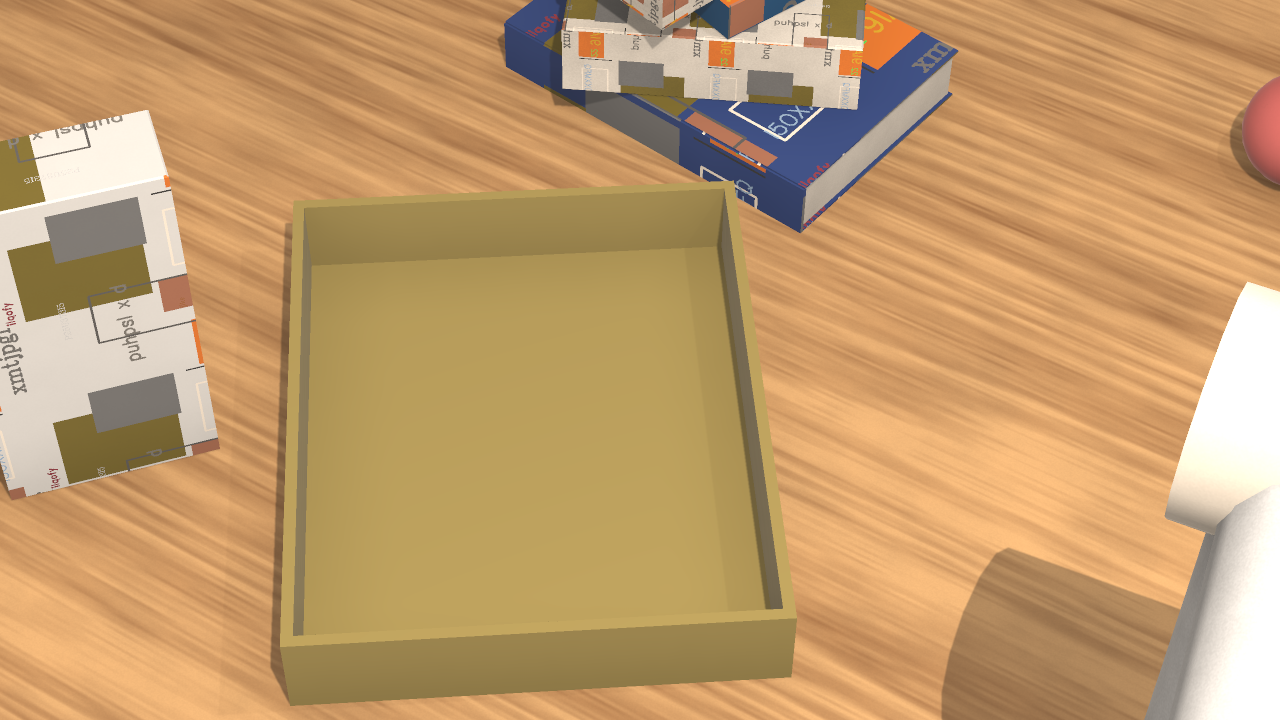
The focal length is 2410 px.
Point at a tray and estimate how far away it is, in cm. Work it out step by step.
Position in the image: (527, 448)
Edges: (286, 453), (768, 426)
Apparent size = √((768 - 286)² + (453 - 426)²) = 483 px
Physical size ≈ 20.3 cm
Distance from the camera = focal length × physical size / apparent size = 2410 × 20.3 / 483 = 101.3 cm
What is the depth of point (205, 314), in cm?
112.1
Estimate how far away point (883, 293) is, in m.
1.13
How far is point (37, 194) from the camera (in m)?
0.93
